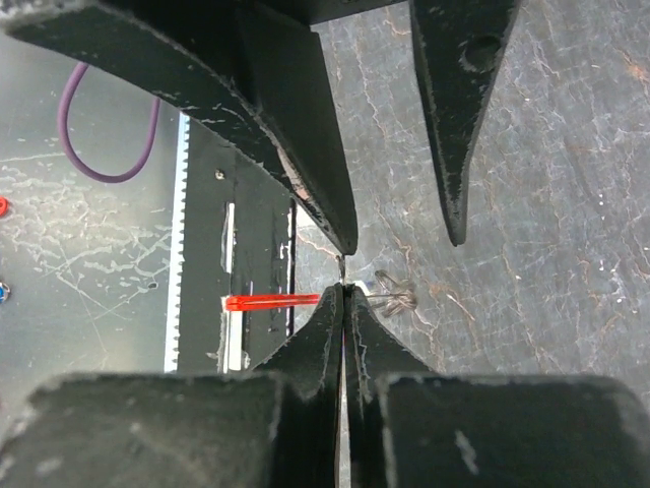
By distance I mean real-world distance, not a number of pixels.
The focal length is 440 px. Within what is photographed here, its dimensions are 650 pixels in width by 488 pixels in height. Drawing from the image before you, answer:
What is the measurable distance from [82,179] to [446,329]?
41.6cm

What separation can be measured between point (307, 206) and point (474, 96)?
63 millimetres

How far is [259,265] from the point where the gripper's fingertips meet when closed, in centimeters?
30.1

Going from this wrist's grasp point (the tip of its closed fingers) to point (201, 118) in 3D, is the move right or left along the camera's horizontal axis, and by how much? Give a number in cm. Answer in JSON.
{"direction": "left", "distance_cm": 3.7}

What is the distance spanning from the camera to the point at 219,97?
4.00 inches

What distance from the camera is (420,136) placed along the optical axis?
431mm

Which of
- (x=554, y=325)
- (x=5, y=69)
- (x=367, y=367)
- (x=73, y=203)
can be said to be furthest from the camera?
(x=5, y=69)

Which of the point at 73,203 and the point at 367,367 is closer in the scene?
the point at 367,367

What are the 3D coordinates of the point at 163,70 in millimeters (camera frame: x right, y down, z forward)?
(-33, -35, 90)

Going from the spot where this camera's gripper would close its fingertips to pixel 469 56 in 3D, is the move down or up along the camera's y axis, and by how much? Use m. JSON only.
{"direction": "up", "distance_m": 0.054}

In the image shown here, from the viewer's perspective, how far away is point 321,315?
114 millimetres

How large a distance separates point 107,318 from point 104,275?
0.046m

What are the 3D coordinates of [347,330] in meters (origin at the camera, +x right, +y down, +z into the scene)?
(0.006, 0.021, 0.106)

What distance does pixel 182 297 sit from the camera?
0.451 m

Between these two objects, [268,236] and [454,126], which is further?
[268,236]

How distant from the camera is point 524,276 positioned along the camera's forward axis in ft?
1.294

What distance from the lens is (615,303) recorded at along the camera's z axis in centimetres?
37.6

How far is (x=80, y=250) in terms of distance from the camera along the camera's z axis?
0.480 meters

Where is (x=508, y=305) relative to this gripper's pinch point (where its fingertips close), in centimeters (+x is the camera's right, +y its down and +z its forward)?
(16.2, 3.9, 24.4)

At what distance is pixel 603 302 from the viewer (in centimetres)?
37.8

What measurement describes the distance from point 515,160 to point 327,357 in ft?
1.265

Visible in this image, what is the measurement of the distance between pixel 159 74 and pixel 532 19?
1.491 feet

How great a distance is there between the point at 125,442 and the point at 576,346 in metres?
0.428

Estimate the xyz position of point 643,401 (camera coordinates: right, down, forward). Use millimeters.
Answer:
(276, 136, 361)

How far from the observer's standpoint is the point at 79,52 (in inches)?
3.19

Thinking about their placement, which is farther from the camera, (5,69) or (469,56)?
(5,69)

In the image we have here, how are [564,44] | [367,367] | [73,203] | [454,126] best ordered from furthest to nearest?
[73,203] > [564,44] > [454,126] > [367,367]
